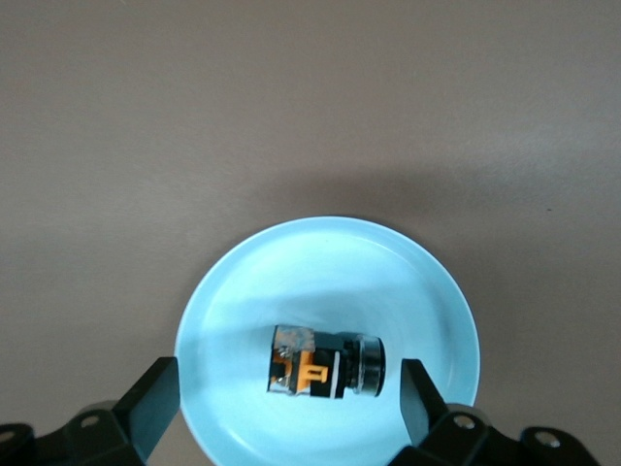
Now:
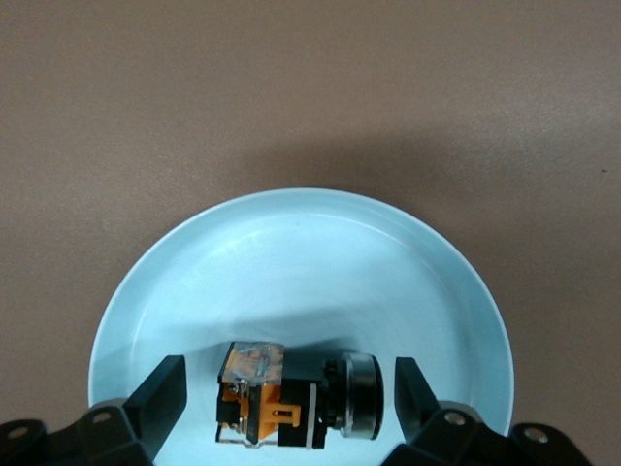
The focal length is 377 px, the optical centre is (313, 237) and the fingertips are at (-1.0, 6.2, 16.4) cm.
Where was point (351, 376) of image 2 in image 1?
[363, 351]
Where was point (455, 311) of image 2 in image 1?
[439, 308]
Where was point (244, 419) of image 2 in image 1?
[287, 376]
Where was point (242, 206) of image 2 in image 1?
[285, 228]
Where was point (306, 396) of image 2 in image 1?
[332, 360]
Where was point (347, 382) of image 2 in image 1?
[360, 355]
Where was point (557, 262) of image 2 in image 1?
[515, 275]
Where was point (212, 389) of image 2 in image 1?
[262, 355]
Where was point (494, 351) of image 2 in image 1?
[467, 339]
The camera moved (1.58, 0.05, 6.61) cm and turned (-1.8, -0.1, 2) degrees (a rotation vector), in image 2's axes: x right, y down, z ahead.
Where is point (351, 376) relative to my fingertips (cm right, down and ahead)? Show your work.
Same point in image 1: (363, 351)
Lens distortion: small
Corrected for the turn = (363, 351) rotated by (1.8, 0.1, -2) degrees = (367, 336)
Disparity in y = 336 - 376 = -40 px
Pixels from centre = 336 - 237 = 99 px
Depth = (focal length · move down - pixels from centre · move ahead) / disparity = (377 · 0.05 - 99 · 6.61) / (-40) = (18.85 - 654.39) / (-40) = -635.54 / (-40) = 15.9 cm
Right of the camera = (x - centre x) · depth / focal length = (351 - 313) · 15.9 / 377 = 1.6 cm
Down from the camera = (y - centre y) · depth / focal length = (376 - 237) · 15.9 / 377 = 5.9 cm
Offset = (right, down, depth) - fingertips = (1.6, 5.9, 15.9) - (-1.0, 6.2, 16.4) = (2.6, -0.3, -0.5) cm
If I closed now, would that point be between the fingertips? maybe
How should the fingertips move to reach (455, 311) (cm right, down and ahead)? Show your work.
Same point in image 1: (439, 308)
Lens distortion: small
Corrected for the turn = (439, 308) rotated by (1.8, 0.1, -2) degrees = (441, 291)
Disparity in y = 291 - 311 = -20 px
Pixels from centre = 291 - 237 = 54 px
Depth = (focal length · move down - pixels from centre · move ahead) / disparity = (377 · 0.05 - 54 · 6.61) / (-20) = (18.85 - 356.94) / (-20) = -338.09 / (-20) = 16.9 cm
Right of the camera = (x - centre x) · depth / focal length = (455 - 313) · 16.9 / 377 = 6.4 cm
Down from the camera = (y - centre y) · depth / focal length = (311 - 237) · 16.9 / 377 = 3.3 cm
Offset = (right, down, depth) - fingertips = (6.4, 3.3, 16.9) - (-1.0, 6.2, 16.4) = (7.4, -2.9, 0.5) cm
If I closed now, would that point be between the fingertips? no
